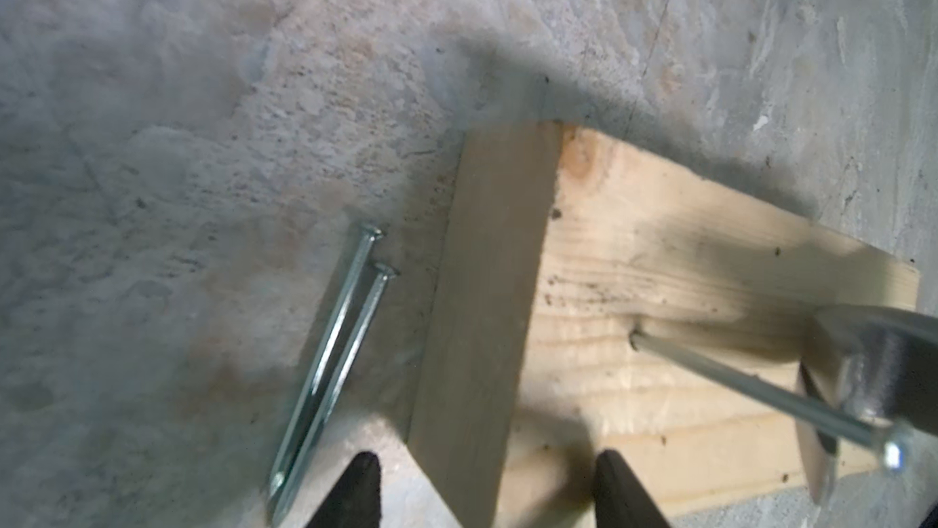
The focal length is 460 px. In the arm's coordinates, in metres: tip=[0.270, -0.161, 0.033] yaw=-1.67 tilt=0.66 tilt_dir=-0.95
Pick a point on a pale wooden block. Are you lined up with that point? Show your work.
Pale wooden block: at (594, 241)
Going straight down, the gripper lands at: (485, 467)
Offset right in the picture ≈ 0.019 m
Offset up in the picture ≈ 0.044 m
Picture right, in the arm's axes = (cos(yaw), sin(yaw)) = (cos(-1.67), sin(-1.67)) = (-0.099, -0.995)
Picture up, in the arm's axes = (-sin(yaw), cos(yaw)) = (0.995, -0.099)
Move = offset right * picture right + offset up * picture up = 0.019 * (-0.099, -0.995) + 0.044 * (0.995, -0.099) = (0.042, -0.023) m
Target = tip + move = (0.270, -0.161) + (0.042, -0.023) = (0.312, -0.184) m
Length of the move = sqrt(0.042^2 + (-0.023)^2) = 0.048 m
Lined up (within 0.02 m)? 0.048 >= 0.02, so no
